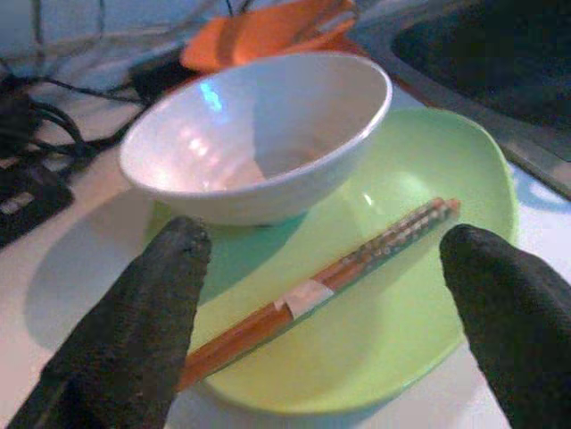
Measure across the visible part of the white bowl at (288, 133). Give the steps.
Real size ≈ 12.6 cm
Edges: (135, 185), (390, 100)
Apparent size = √((390 − 135)² + (185 − 100)²) = 269 px
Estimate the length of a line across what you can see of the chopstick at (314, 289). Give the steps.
Real size ≈ 1.2 cm
Edges: (308, 280), (322, 301)
Apparent size = √((322 − 308)² + (301 − 280)²) = 25 px
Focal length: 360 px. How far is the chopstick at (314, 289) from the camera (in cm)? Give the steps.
Distance from the camera = focal length × real size ÷ apparent size = 360 × 1.2 ÷ 25 = 17.3 cm
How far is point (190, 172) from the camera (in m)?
0.222
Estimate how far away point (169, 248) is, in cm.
8.0
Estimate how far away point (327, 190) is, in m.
0.184
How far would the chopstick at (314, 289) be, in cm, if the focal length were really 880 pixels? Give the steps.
Distance from the camera = focal length × real size ÷ apparent size = 880 × 1.2 ÷ 25 = 42.2 cm
